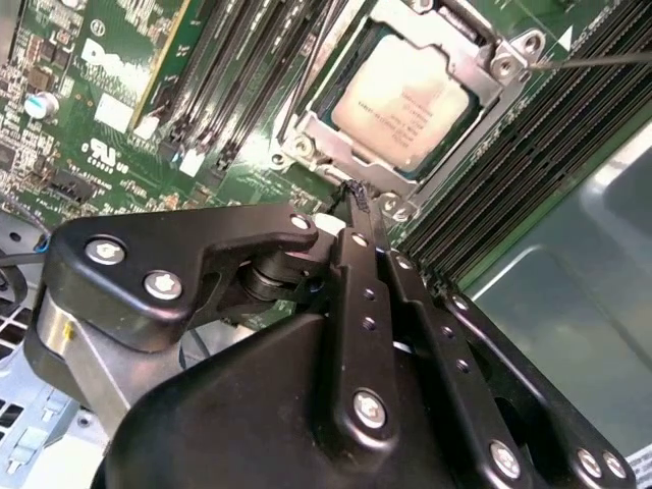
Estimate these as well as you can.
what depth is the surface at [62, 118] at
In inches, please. Estimated at 6.6 in.
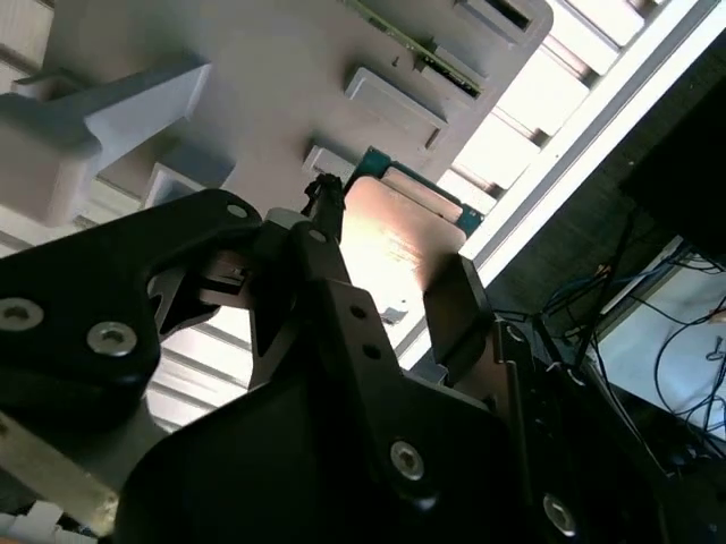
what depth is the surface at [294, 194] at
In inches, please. Estimated at 10.9 in.
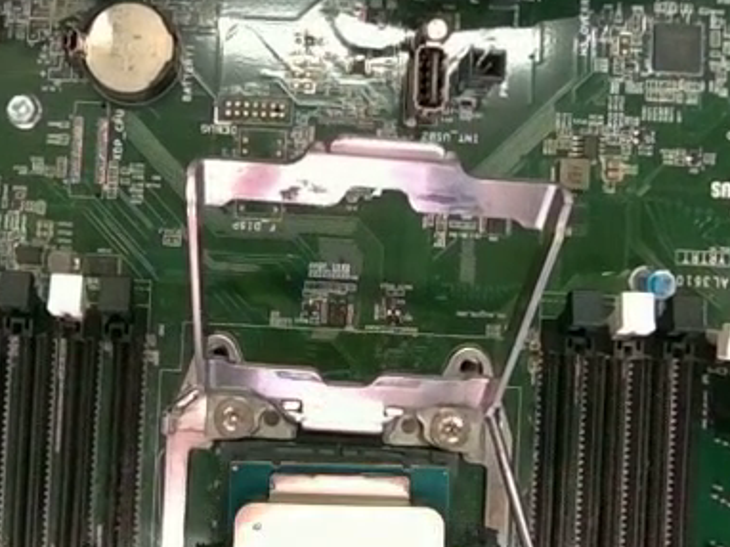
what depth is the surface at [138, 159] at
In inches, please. Estimated at 6.5 in.
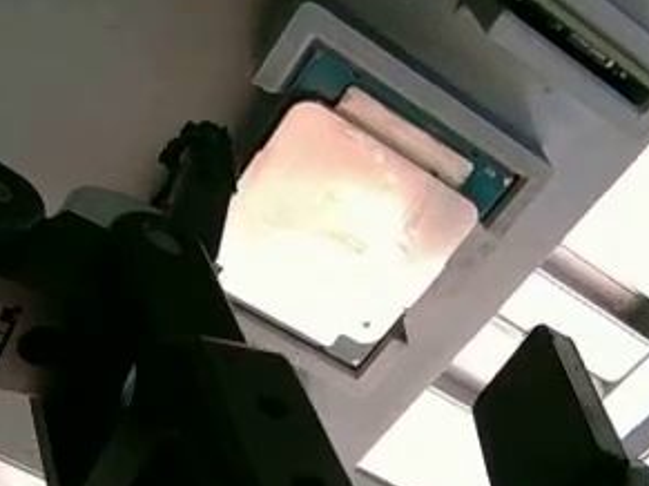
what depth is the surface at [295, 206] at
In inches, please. Estimated at 6.7 in.
